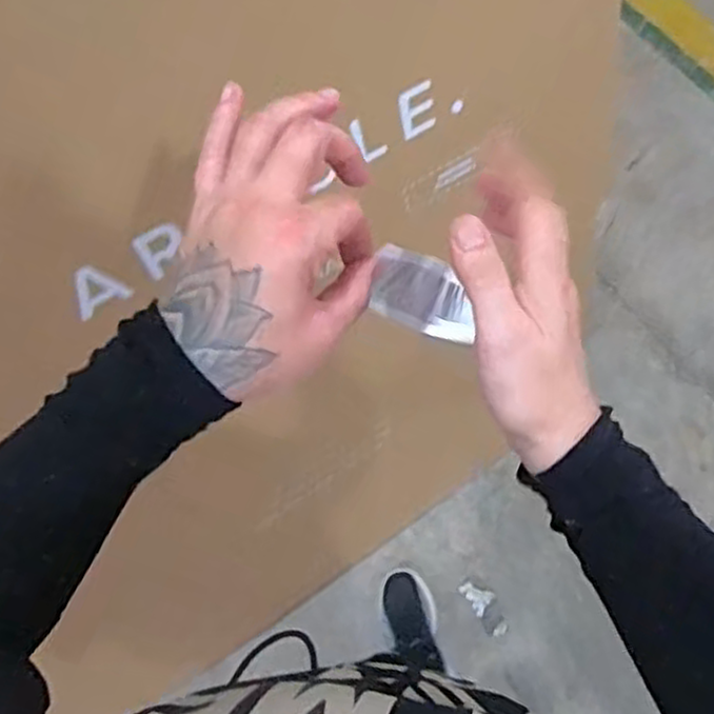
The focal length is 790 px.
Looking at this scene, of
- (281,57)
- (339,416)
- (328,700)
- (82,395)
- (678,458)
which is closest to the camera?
(328,700)

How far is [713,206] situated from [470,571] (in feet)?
3.356

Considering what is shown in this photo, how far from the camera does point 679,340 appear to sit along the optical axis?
1.642m

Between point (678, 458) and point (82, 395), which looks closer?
point (82, 395)

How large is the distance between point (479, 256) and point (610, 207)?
1.616 meters

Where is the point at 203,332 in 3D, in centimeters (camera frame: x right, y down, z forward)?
(-6.4, -1.0, 33.4)

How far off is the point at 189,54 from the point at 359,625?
3.517ft

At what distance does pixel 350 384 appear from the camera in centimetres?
111.7

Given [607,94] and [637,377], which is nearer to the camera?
[607,94]

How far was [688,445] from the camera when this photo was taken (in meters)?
1.441

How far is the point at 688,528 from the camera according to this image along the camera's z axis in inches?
14.41

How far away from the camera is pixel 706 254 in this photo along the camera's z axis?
1741 mm

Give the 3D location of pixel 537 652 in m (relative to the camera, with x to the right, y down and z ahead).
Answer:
(0.330, 0.540, 1.411)

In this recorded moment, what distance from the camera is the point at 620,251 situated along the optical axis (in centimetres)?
179.3

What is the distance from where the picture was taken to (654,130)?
1889 mm

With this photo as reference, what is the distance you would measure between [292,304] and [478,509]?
4.006 ft

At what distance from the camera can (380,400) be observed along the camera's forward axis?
119.3 centimetres

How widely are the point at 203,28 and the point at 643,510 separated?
0.577m

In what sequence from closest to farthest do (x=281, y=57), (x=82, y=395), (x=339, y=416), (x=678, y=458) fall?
(x=82, y=395)
(x=281, y=57)
(x=339, y=416)
(x=678, y=458)

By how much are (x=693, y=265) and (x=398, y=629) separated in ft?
3.416

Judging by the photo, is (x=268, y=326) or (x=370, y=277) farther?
(x=370, y=277)

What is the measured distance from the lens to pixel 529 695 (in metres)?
1.384

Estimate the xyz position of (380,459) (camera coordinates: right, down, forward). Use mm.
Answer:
(40, 170, 1296)
